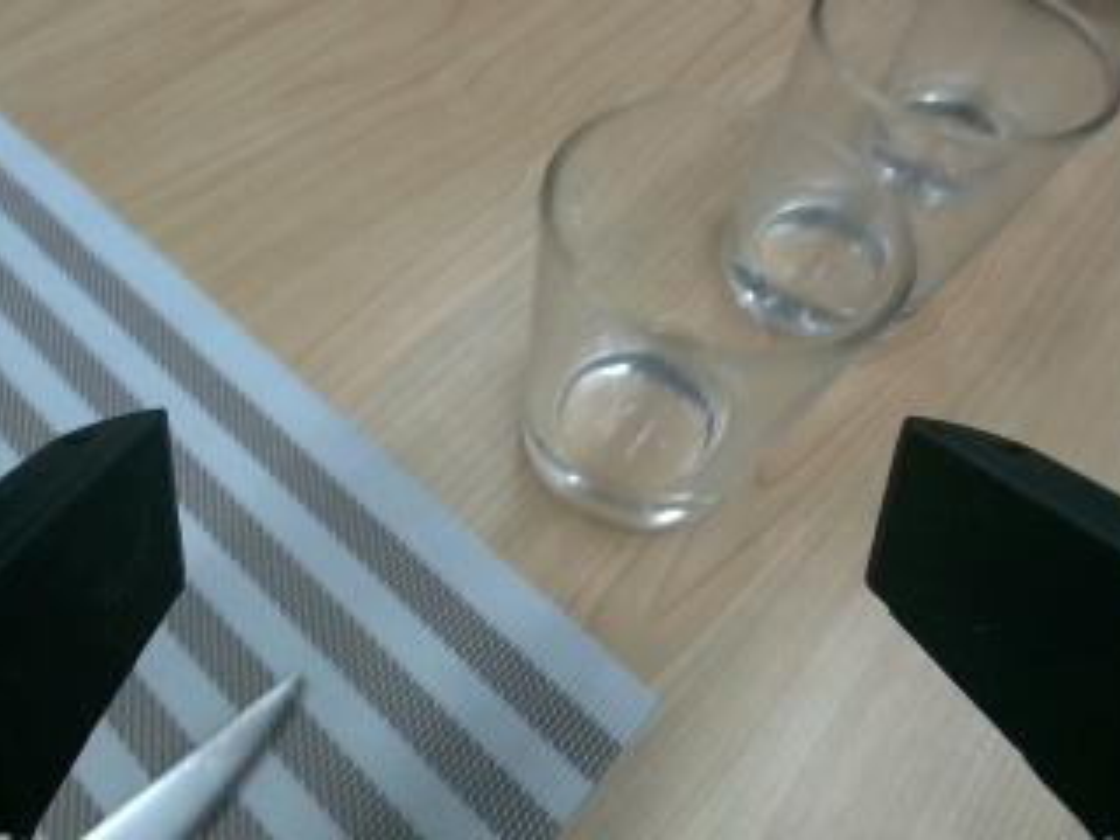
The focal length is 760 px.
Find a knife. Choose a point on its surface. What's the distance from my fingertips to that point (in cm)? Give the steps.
Where the fingertips would meet: at (520, 471), depth ≈ 11.4 cm
Knife: at (201, 771), depth ≈ 16.7 cm
Ahead = object depth − fingertip depth = 16.7 − 11.4 = 5.3 cm
Right of the fingertips ≈ -6.6 cm
Down from the fingertips ≈ 7.0 cm
Total distance = √(ahead² + right² + down²) = √(5.3² + (-6.6)² + 7.0²) = 11.0 cm
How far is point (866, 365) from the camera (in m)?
0.236
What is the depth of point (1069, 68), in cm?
19.3
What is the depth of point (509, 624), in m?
0.190
